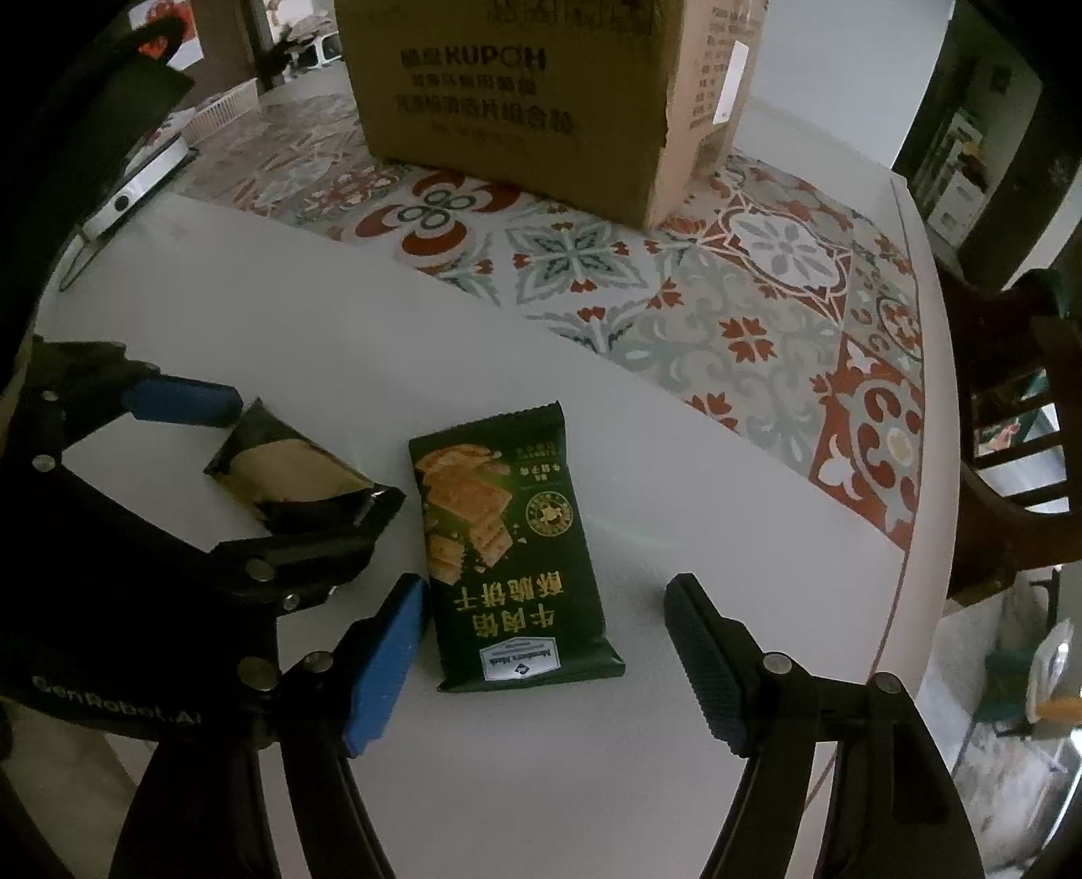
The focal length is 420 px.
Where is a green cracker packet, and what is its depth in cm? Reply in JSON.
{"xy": [516, 602], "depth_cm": 10.8}
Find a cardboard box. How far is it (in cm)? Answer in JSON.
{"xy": [595, 108], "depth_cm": 13.4}
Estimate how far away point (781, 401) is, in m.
0.149
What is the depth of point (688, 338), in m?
0.161
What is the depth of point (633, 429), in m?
0.143
